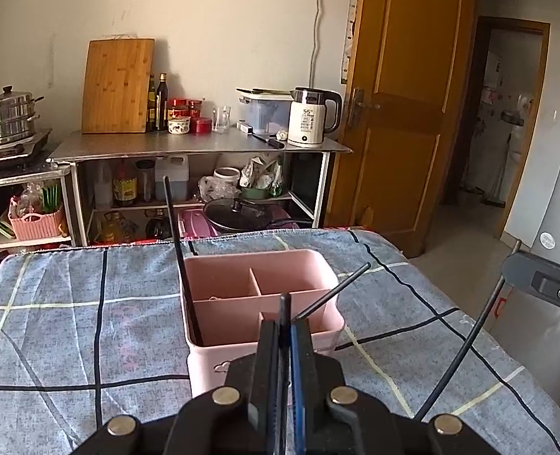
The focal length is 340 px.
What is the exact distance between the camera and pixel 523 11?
1878 millimetres

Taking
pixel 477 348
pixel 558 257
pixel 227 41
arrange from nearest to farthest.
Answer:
1. pixel 477 348
2. pixel 558 257
3. pixel 227 41

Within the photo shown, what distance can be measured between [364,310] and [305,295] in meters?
0.196

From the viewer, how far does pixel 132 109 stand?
1.332 metres

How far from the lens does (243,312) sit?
312 millimetres

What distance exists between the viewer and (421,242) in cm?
205.0

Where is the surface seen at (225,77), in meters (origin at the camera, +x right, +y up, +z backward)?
(-0.261, 0.721, -1.497)

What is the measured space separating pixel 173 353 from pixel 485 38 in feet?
11.848

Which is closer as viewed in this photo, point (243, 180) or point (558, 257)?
point (558, 257)

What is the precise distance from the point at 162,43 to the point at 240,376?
1.603 metres

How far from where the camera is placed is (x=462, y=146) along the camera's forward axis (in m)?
2.965

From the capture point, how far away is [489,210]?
3.280 meters

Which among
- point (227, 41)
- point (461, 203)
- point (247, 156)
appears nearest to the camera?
point (227, 41)

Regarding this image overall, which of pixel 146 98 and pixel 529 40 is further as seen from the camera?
pixel 529 40

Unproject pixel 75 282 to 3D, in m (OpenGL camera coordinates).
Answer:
(-0.324, -0.084, -0.461)

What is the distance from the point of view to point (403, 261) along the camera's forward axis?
2.079ft

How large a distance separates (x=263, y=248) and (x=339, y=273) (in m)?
0.145

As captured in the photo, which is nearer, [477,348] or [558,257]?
[477,348]

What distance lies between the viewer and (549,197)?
208.3 cm

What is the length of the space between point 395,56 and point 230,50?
30.63 inches

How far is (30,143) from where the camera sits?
96.3 cm

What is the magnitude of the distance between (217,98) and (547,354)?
5.666ft

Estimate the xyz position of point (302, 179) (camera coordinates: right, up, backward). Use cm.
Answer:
(11.4, 24.1, -168.3)
